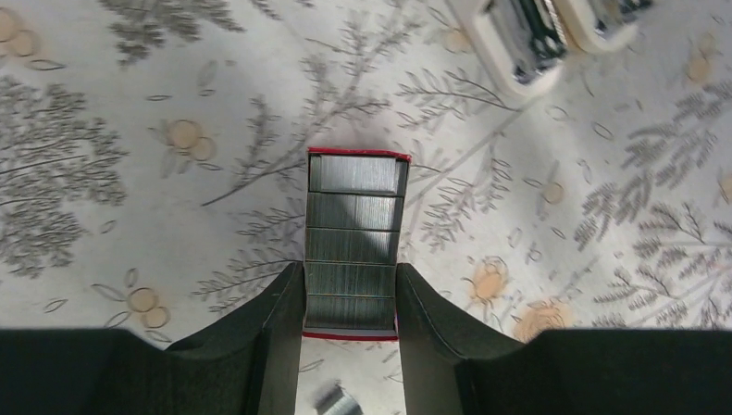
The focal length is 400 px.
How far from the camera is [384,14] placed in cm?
14.6

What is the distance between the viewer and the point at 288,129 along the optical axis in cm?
14.4

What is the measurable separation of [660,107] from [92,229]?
23.7 cm

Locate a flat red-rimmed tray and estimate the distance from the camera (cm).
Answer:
(353, 212), 14.0 cm

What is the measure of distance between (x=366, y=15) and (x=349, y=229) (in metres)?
0.077

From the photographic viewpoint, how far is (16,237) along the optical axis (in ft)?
0.419

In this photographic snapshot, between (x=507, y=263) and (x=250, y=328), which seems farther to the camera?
(x=507, y=263)

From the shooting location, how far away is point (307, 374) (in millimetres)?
159

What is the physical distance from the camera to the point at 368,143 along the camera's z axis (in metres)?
0.151

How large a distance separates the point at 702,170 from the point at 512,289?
11.2 cm

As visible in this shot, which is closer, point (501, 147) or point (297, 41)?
point (297, 41)

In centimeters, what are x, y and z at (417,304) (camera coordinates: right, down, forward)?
(1.3, 2.4, 10.0)

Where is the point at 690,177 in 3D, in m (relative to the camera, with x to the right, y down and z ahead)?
(0.155, -0.014, 0.191)

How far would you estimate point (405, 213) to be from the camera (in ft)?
0.522

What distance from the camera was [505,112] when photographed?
163mm

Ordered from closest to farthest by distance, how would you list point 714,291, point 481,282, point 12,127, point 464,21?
point 12,127, point 464,21, point 481,282, point 714,291

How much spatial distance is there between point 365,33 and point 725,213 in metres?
0.199

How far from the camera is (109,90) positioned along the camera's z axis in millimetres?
128
